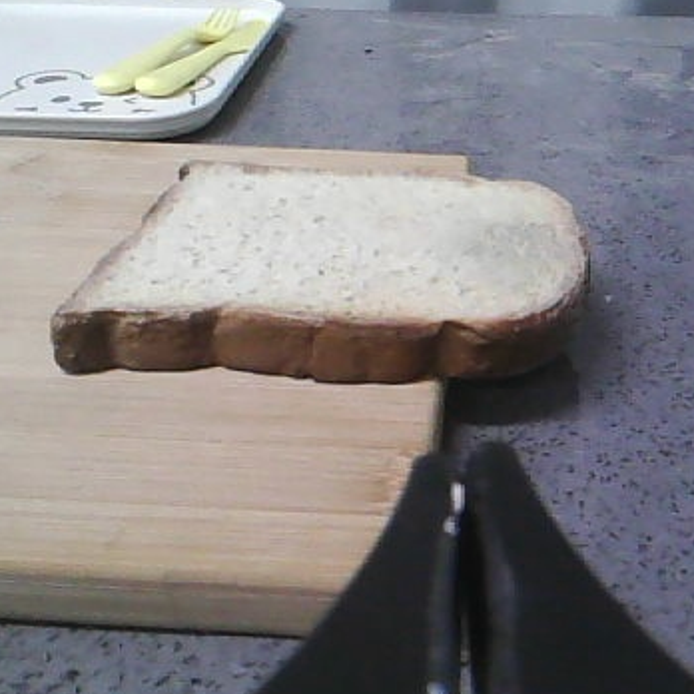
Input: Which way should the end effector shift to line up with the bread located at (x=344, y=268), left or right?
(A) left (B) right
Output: (A)
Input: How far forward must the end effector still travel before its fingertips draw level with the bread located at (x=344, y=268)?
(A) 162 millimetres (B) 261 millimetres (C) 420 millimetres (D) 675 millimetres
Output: (A)
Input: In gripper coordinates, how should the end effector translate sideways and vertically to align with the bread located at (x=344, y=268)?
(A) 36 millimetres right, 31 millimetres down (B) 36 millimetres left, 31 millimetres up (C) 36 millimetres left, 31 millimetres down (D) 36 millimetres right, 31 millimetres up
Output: (C)
